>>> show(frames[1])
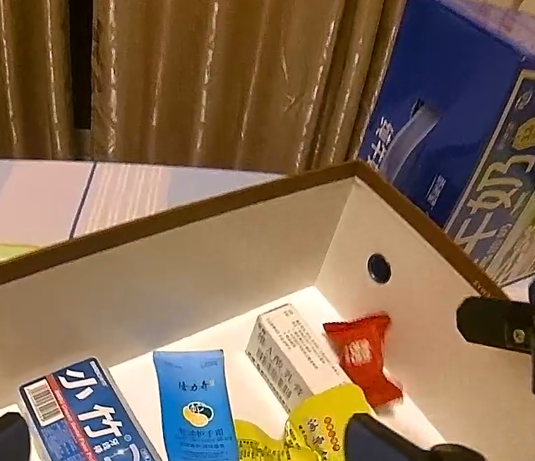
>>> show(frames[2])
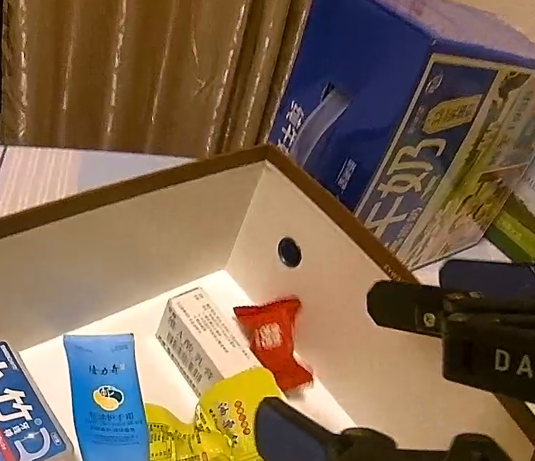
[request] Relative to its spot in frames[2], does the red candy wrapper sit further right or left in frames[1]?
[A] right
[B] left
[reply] A
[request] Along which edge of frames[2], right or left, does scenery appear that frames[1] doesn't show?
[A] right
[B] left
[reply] A
